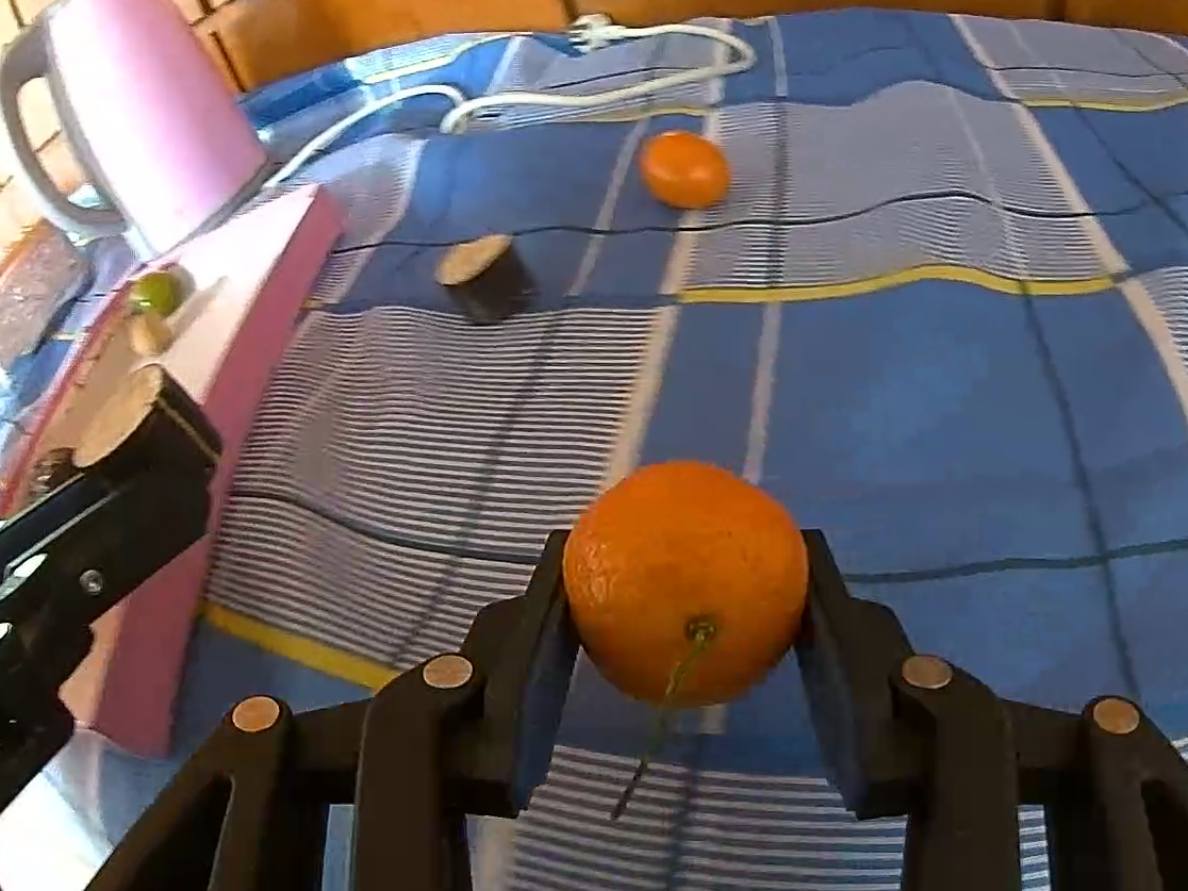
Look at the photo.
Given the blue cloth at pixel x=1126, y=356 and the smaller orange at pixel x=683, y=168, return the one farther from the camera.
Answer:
smaller orange
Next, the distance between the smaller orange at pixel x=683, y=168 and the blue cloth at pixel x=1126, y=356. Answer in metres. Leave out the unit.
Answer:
0.187
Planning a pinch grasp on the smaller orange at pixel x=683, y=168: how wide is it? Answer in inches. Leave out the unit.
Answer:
1.5
